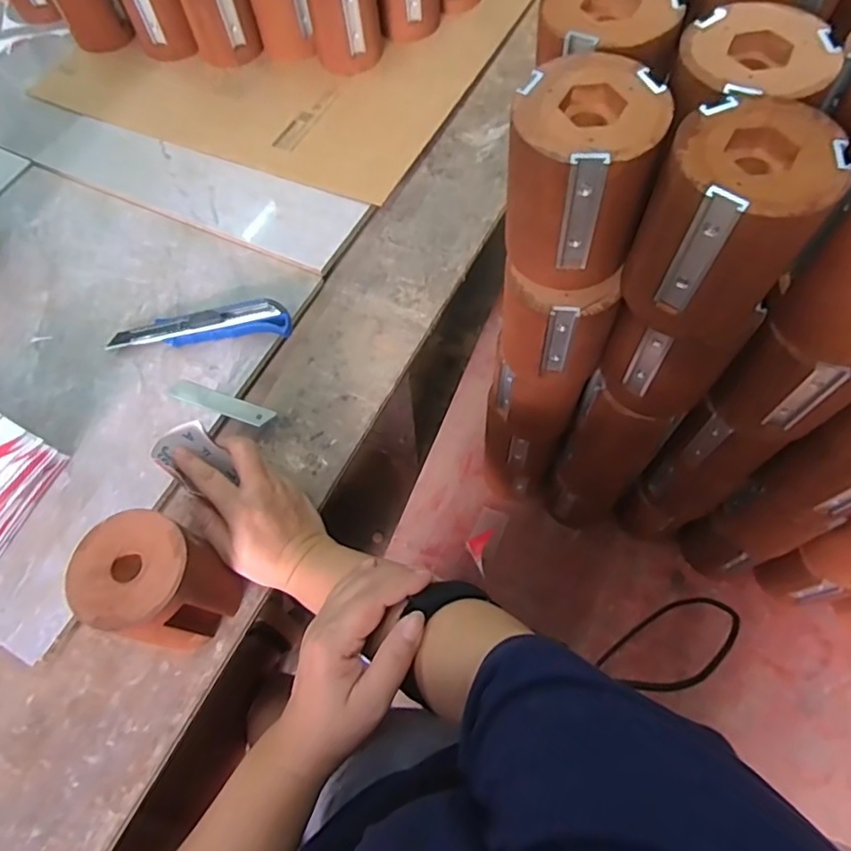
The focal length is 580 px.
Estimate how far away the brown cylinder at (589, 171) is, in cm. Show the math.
Opposite edges: (612, 53), (538, 285)
Physical size parallel to the image plane: about 14.0 cm
Apparent size = sqrt((612 - 538)^2 + (285 - 53)^2) = 244 px
Distance from the camera = focal length * physical size / apparent size = 580 * 14.0 / 244 = 33.3 cm
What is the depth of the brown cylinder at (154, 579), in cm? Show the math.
Opposite edges: (64, 580), (244, 580)
Physical size parallel to the image plane: about 13.0 cm
Apparent size = 244 - 64 = 180 px
Distance from the camera = focal length * physical size / apparent size = 580 * 13.0 / 180 = 41.9 cm
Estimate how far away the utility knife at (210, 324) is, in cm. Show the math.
Opposite edges: (115, 333), (291, 317)
Physical size parallel to the image plane: about 16.5 cm
Apparent size = sqrt((291 - 115)^2 + (333 - 317)^2) = 177 px
Distance from the camera = focal length * physical size / apparent size = 580 * 16.5 / 177 = 54.1 cm
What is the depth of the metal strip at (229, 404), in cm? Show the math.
Opposite edges: (173, 385), (270, 421)
Physical size parallel to the image plane: about 9.2 cm
Apparent size = sqrt((270 - 173)^2 + (421 - 385)^2) = 103 px
Distance from the camera = focal length * physical size / apparent size = 580 * 9.2 / 103 = 51.8 cm
